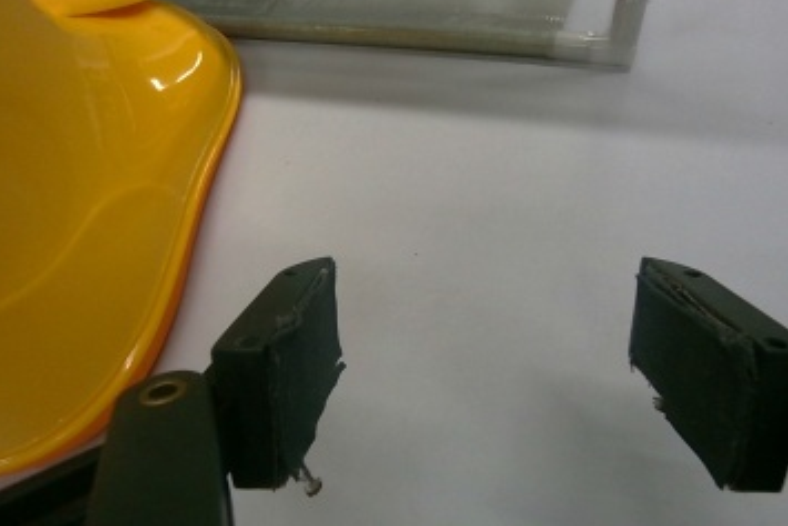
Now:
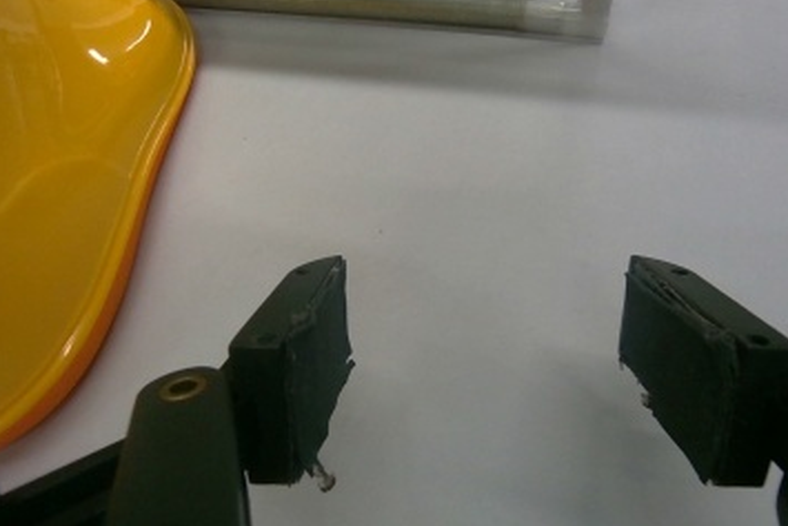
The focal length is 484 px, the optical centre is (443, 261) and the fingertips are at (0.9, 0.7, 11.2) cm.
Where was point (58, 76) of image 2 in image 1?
[128, 106]
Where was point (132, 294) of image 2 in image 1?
[183, 313]
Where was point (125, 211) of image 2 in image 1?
[179, 234]
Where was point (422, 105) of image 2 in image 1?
[454, 131]
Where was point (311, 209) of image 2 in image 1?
[346, 230]
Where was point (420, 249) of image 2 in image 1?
[445, 267]
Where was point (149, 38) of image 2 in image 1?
[201, 68]
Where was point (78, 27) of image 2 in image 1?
[141, 60]
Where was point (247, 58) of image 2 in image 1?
[289, 87]
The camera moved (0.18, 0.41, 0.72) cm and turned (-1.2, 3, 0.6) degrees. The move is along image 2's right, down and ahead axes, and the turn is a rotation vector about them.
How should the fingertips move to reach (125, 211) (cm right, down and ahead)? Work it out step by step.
In image 1: (179, 234)
Lens distortion: small, but the shift is too small to rely on once the turn is undone
Estimated depth ~ 15.4 cm
Right of the camera = (x - centre x) * depth / focal length = (125 - 443) * 15.4 / 484 = -10.1 cm
Down from the camera = (y - centre y) * depth / focal length = (211 - 261) * 15.4 / 484 = -1.6 cm
Offset = (right, down, depth) - fingertips = (-10.1, -1.6, 15.4) - (0.9, 0.7, 11.2) = (-11.0, -2.3, 4.2) cm
Between the fingers? no
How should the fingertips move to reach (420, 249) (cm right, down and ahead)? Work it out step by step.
In image 1: (445, 267)
Lens distortion: small
Without the rotation = (445, 267) rotated by (1.2, -3, -0.6) degrees = (420, 257)
Parallax in y = 257 - 249 = 8 px, too small to triangulate
Estimated depth ~ 14.6 cm
Right of the camera = (x - centre x) * depth / focal length = (420 - 443) * 14.6 / 484 = -0.7 cm
Down from the camera = (y - centre y) * depth / focal length = (249 - 261) * 14.6 / 484 = -0.4 cm
Offset = (right, down, depth) - fingertips = (-0.7, -0.4, 14.6) - (0.9, 0.7, 11.2) = (-1.6, -1.1, 3.4) cm
Between the fingers? no
